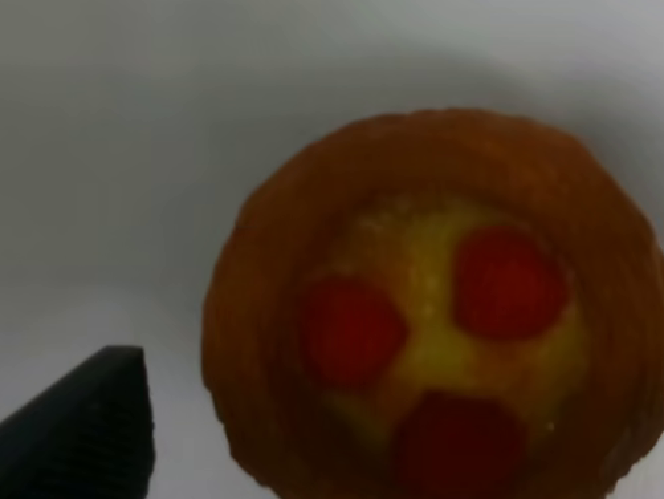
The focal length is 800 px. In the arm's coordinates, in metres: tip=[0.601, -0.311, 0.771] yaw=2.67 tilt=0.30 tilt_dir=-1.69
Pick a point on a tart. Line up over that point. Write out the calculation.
Tart: pixel (438, 317)
Going straight down, the gripper lands at: (433, 414)
Offset right in the image ~ 0.000 m
Offset up in the image ~ 0.015 m
Image right, in the arm's axes = (cos(yaw), sin(yaw)) = (cos(2.67), sin(2.67)) = (-0.891, 0.454)
Image up, in the arm's axes = (-sin(yaw), cos(yaw)) = (-0.454, -0.891)
Move = offset right * image right + offset up * image up = 0.000 * (-0.891, 0.454) + 0.015 * (-0.454, -0.891) = (-0.007, -0.013) m
New position = tip + move = (0.601, -0.311) + (-0.007, -0.013) = (0.594, -0.324) m
Length of the move = sqrt((-0.007)**2 + (-0.013)**2) = 0.015 m
Lined up to begin with (within 0.02 m)? 0.015 < 0.02, so yes
